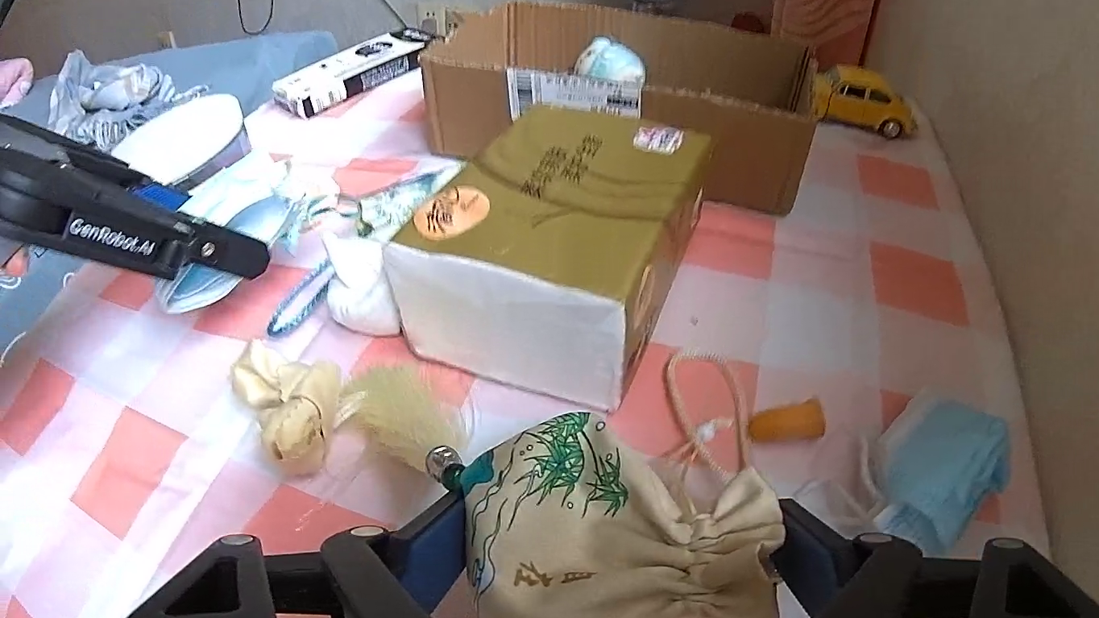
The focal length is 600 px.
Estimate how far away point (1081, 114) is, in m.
0.223
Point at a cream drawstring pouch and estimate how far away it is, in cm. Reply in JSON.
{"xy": [584, 549], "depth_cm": 11.3}
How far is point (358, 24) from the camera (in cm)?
129.3
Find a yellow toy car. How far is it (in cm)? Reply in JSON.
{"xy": [852, 94], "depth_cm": 41.5}
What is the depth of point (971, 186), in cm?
36.6
